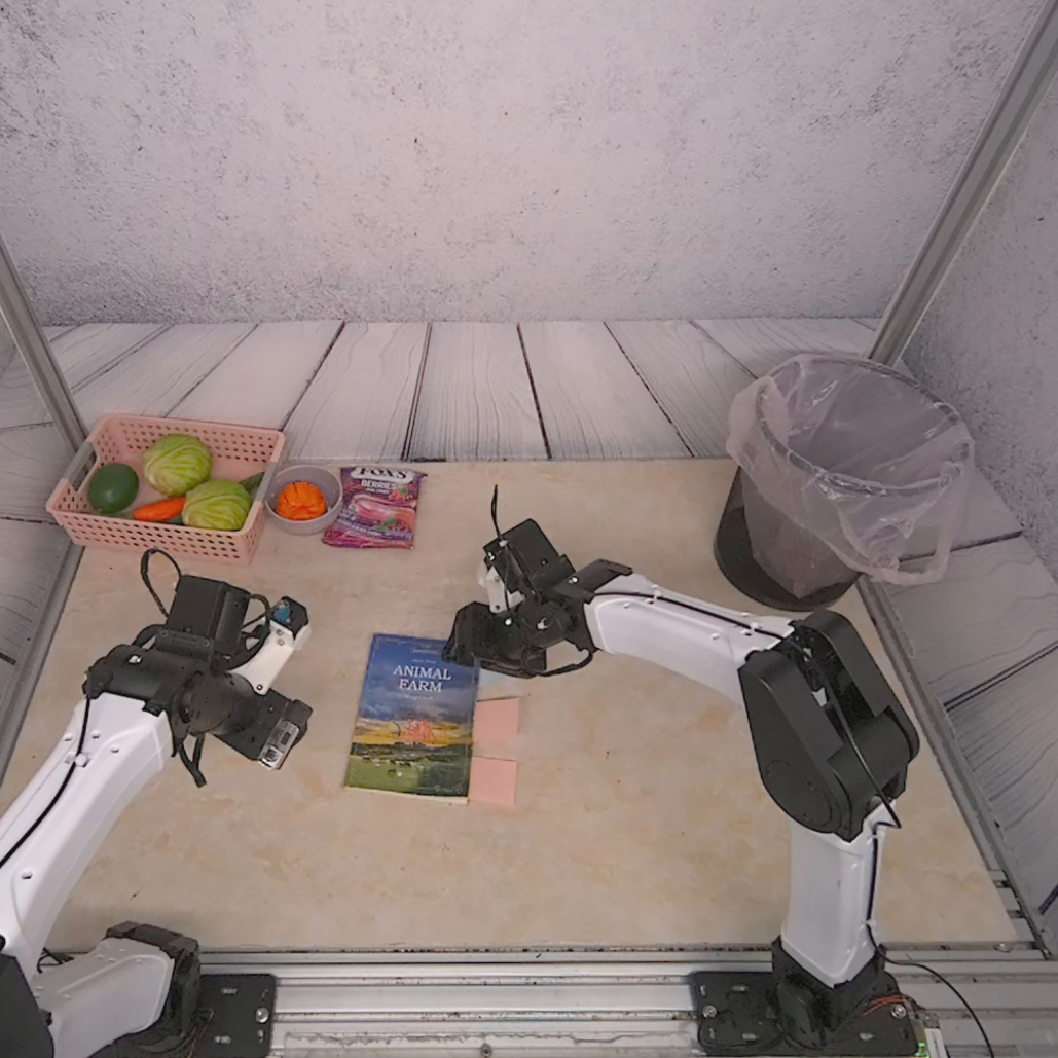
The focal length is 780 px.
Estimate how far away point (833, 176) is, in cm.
92.8
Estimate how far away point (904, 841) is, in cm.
85.8
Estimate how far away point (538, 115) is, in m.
0.881
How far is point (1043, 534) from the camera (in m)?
0.848
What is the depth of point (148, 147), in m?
0.905
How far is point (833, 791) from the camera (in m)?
0.505
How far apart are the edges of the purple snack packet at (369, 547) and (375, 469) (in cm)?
12.5
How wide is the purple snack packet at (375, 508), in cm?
11.7
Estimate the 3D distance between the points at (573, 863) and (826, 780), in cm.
40.7
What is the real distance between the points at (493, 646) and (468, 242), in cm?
51.6
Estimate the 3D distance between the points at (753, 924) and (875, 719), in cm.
39.4
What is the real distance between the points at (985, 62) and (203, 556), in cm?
109.6
